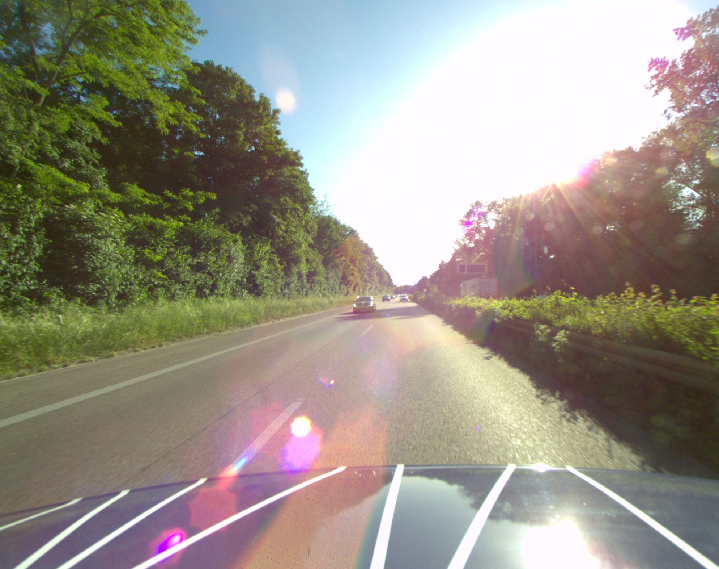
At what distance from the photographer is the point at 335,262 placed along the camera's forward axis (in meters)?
60.4

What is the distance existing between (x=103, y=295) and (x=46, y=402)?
10.3 meters

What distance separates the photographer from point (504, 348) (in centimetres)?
819

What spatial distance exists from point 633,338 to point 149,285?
63.7 feet

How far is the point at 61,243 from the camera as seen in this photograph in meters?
14.2

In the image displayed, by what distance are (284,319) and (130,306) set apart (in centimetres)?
993

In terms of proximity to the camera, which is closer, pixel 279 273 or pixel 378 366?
pixel 378 366

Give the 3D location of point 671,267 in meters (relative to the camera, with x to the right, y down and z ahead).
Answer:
(23.08, -1.31, 21.55)

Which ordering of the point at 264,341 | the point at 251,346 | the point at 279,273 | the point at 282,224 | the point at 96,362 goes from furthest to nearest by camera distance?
the point at 282,224, the point at 279,273, the point at 264,341, the point at 251,346, the point at 96,362

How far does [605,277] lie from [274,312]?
29.8m

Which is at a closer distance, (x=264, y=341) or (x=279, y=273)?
(x=264, y=341)

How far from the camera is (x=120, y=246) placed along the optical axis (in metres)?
16.4

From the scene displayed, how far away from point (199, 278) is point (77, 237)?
7.24 m

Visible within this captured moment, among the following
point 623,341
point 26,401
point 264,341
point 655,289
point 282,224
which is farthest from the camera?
point 282,224

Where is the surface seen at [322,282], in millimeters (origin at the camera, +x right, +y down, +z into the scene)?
(-4993, -166, 49378)

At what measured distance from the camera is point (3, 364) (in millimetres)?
8084

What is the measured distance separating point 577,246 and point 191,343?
38289 mm

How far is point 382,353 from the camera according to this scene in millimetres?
9220

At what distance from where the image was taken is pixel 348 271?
6791 centimetres

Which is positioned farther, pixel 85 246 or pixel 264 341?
pixel 85 246

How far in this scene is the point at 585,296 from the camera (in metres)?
30.0

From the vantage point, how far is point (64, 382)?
771 cm

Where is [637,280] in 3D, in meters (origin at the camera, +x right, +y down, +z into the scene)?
(22.44, -0.33, 23.87)
